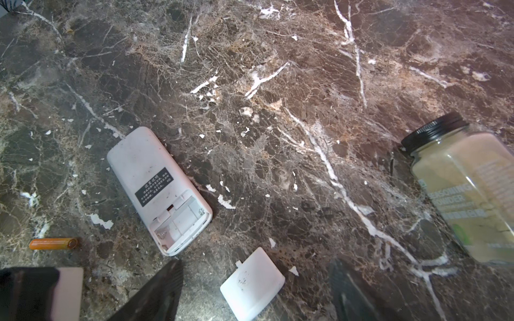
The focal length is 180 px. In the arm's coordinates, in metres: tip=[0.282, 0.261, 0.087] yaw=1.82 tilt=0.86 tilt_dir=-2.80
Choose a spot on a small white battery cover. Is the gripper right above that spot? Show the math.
Small white battery cover: at (250, 288)
Going straight down, the gripper lands at: (261, 259)
Gap right in the image ≈ -0.011 m
Gap up in the image ≈ -0.021 m
Image right, in the arm's axes = (cos(yaw), sin(yaw)) = (cos(1.82), sin(1.82)) = (-0.247, 0.969)
Image up, in the arm's axes = (-sin(yaw), cos(yaw)) = (-0.969, -0.247)
Move = gap right × image right + gap up × image up = -0.011 × (-0.247, 0.969) + (-0.021) × (-0.969, -0.247) = (0.023, -0.005) m
New position = tip + move = (0.282, 0.261) + (0.023, -0.005) = (0.305, 0.256) m
Distance to move = √(0.023² + (-0.005)²) = 0.024 m
Lined up (within 0.02 m)? 0.024 ≥ 0.02, so no
